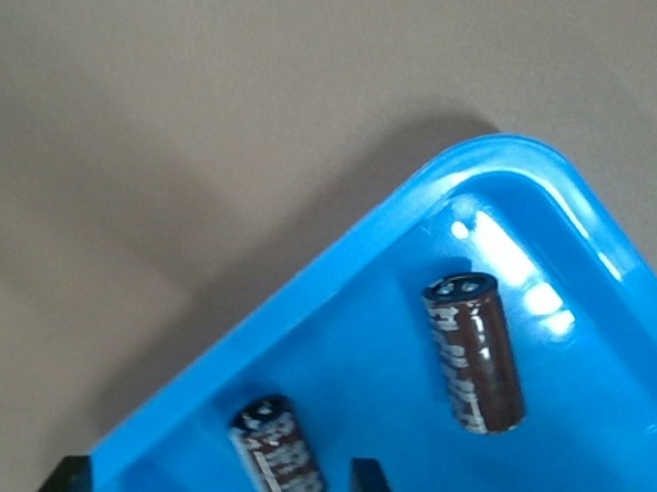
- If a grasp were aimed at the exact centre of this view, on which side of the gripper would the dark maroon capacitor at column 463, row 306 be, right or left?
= right
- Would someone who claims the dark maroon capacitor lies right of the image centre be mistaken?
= no
